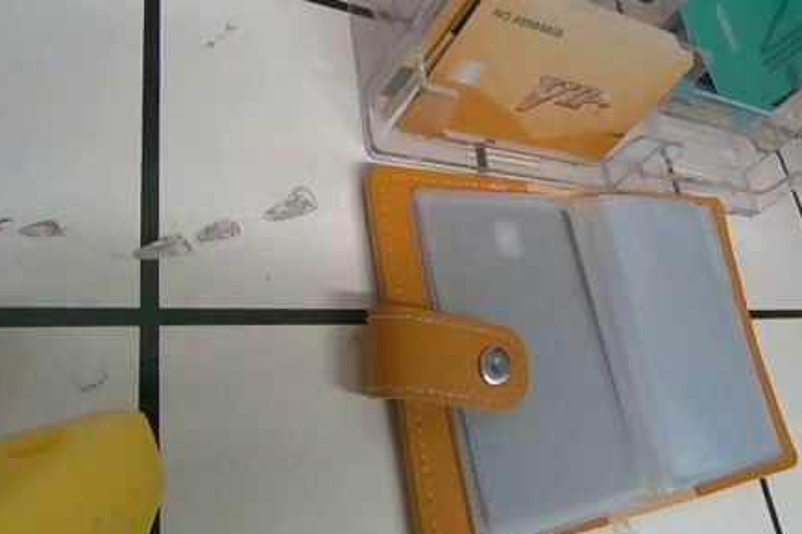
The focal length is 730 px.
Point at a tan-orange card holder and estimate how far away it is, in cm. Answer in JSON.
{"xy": [455, 372], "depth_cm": 17.3}
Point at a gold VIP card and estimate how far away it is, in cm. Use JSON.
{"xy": [549, 71], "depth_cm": 21.8}
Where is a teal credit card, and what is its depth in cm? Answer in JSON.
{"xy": [765, 24], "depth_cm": 26.5}
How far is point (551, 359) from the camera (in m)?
0.205
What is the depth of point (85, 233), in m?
0.153
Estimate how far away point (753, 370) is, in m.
0.261
